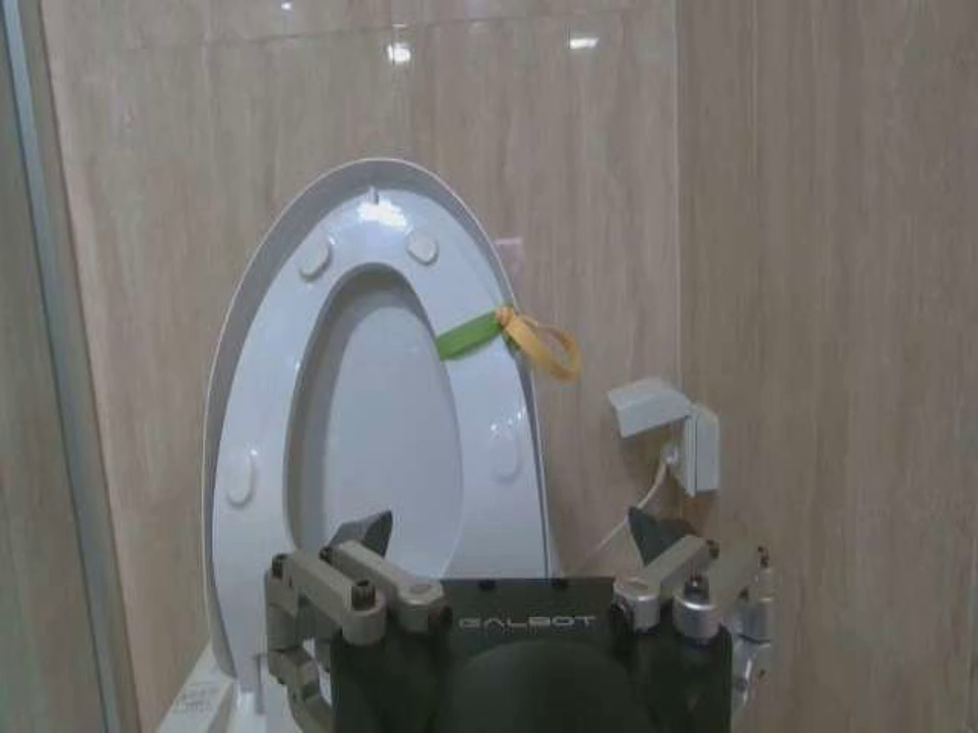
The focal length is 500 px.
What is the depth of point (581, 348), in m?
0.904
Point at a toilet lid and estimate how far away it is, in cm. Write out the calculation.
Pixel: (341, 420)
Opposite edges: (206, 433), (533, 404)
Size in pixels = sqrt((533 - 206)^2 + (433 - 404)^2) = 328 px
Physical size ≈ 37.1 cm
Depth = focal length * physical size / size in pixels = 500 * 37.1 / 328 = 56.6 cm
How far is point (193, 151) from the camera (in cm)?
85.3
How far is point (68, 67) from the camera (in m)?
0.828
